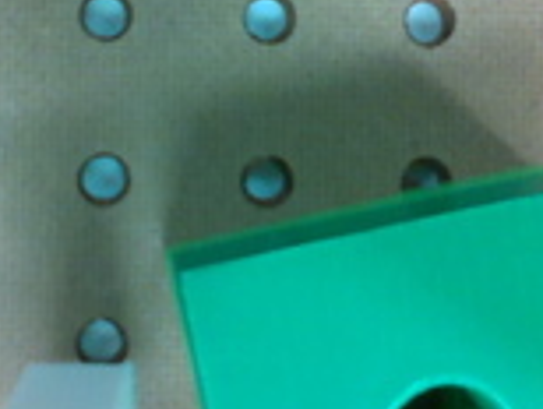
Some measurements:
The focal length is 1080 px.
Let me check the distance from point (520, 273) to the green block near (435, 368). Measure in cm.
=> approx. 1.6 cm
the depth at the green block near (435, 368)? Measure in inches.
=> approx. 5.6 in
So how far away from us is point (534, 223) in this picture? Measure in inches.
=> approx. 5.7 in
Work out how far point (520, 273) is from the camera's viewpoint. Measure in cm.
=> approx. 14.4 cm
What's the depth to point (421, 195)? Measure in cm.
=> approx. 16.5 cm
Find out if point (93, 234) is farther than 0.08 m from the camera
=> yep
